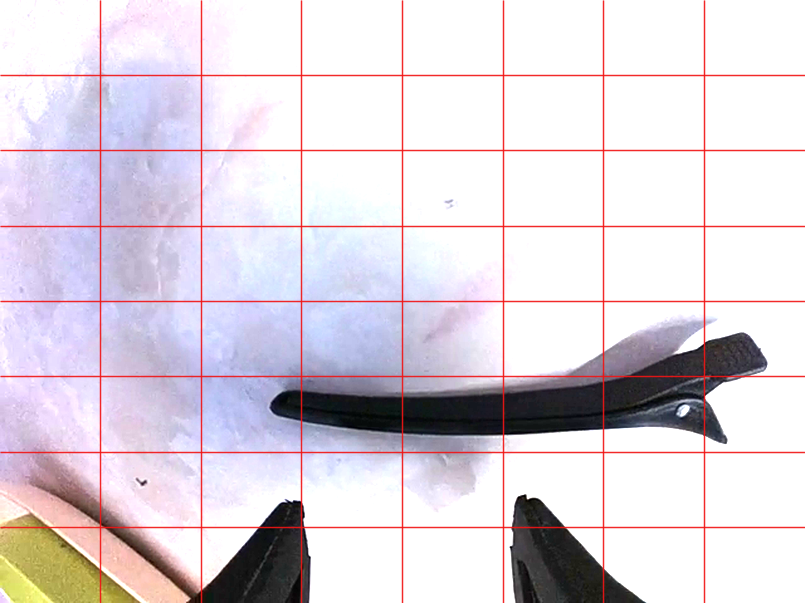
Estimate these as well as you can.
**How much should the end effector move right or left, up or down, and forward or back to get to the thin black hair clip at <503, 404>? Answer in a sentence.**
In the end effector's own frame, reaching the thin black hair clip at <503, 404> takes a move of 0.9 inches right, 0.8 inches up and 0.7 inches forward.

